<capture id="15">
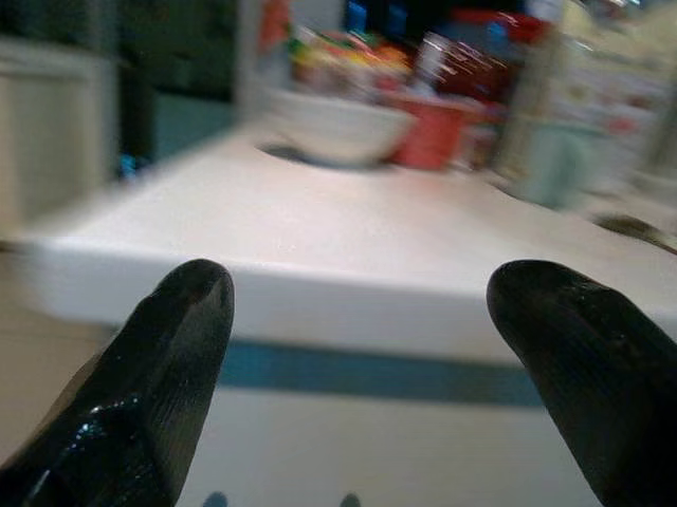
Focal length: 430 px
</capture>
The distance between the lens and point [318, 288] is 179 mm.
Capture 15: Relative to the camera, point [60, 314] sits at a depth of 173 mm.
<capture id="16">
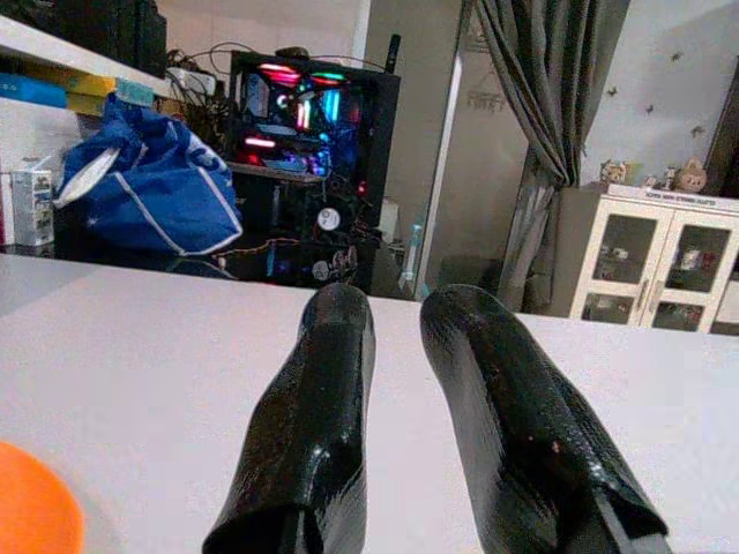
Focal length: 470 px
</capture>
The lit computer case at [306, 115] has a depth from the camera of 1209 mm.
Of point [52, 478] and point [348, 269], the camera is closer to point [52, 478].
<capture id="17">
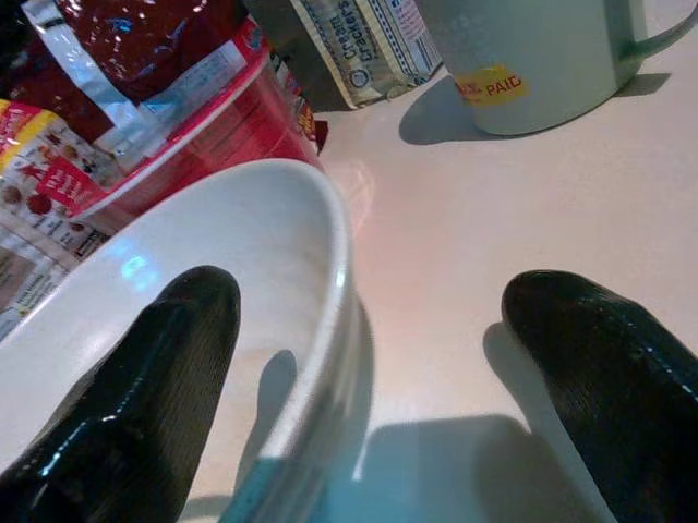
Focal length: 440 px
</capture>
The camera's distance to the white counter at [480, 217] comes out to 175 mm.
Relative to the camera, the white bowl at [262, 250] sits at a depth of 166 mm.
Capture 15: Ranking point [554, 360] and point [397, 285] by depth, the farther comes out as point [397, 285].
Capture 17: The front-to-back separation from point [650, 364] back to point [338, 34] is 235 mm.
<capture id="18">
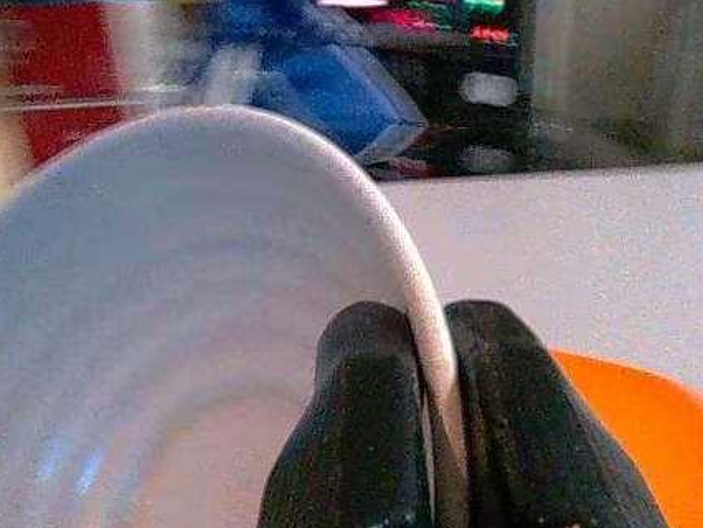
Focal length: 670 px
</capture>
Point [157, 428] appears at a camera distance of 152 mm.
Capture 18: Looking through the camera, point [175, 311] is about 150 mm away.
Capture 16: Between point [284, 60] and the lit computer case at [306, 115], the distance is 152 mm.
